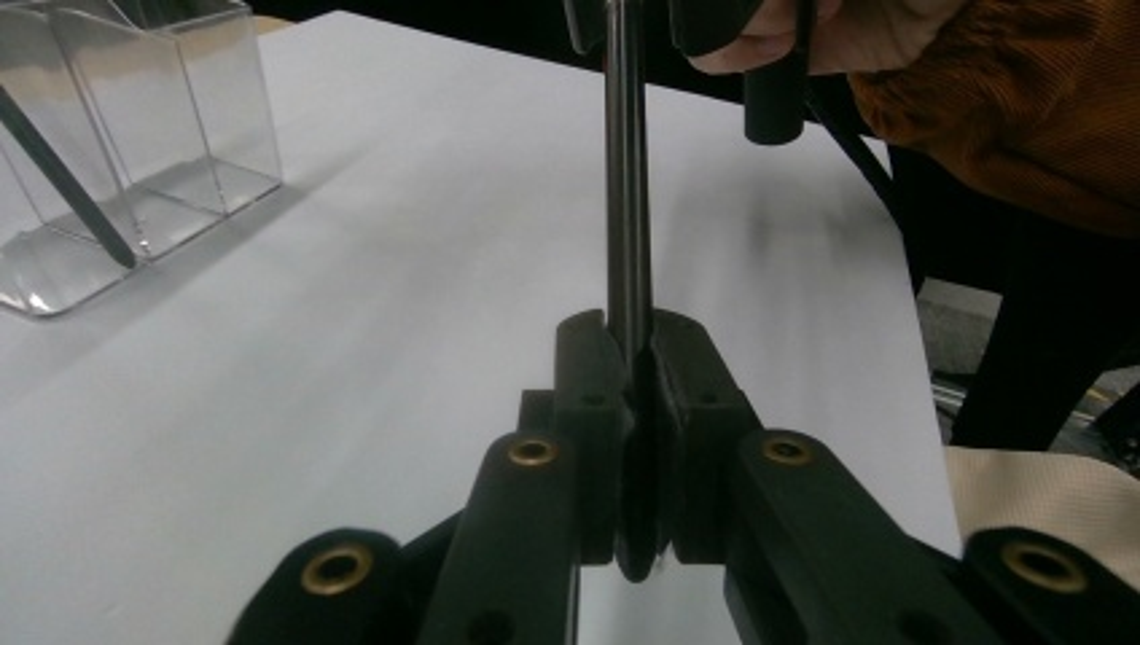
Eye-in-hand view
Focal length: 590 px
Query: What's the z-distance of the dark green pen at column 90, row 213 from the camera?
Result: 21.0 centimeters
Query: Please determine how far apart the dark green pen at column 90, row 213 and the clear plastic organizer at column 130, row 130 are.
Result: 3.4 centimeters
